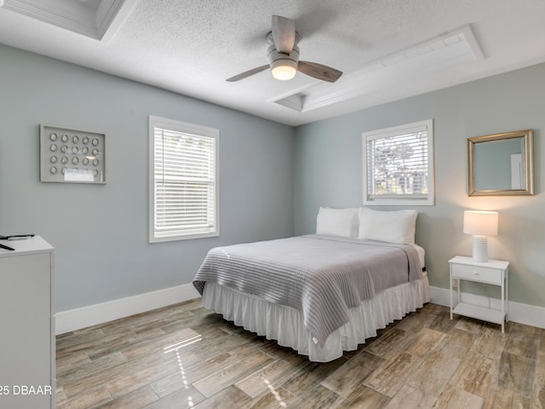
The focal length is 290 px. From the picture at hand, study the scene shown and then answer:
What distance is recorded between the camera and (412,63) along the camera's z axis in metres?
3.06

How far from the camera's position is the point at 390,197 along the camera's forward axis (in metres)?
3.90

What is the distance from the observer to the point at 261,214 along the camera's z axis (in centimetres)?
466

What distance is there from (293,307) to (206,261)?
122 cm

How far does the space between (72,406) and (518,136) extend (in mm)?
4316

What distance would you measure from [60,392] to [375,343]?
2363mm

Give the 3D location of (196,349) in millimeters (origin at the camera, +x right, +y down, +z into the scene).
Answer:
(-639, 1227, 2476)

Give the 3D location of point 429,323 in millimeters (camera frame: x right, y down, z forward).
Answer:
(1600, 1209, 2902)

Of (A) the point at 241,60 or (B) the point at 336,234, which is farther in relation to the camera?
(B) the point at 336,234

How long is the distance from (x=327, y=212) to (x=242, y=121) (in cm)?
186

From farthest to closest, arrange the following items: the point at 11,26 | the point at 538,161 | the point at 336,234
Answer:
the point at 336,234
the point at 538,161
the point at 11,26

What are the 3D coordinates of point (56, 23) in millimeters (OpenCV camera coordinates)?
(-1637, -1371, 2244)

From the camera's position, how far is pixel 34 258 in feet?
4.75

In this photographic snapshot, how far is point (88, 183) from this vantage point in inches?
117

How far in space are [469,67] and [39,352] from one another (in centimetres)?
403

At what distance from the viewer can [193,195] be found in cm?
384

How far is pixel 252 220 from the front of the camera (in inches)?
178

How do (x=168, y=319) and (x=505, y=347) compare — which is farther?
(x=168, y=319)

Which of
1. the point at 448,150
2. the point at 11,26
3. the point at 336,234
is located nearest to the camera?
the point at 11,26

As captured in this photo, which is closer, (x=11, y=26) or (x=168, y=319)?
(x=11, y=26)

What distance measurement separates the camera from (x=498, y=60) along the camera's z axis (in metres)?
2.75

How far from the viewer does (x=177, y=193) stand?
3.70 m

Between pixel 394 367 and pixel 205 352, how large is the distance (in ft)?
4.89
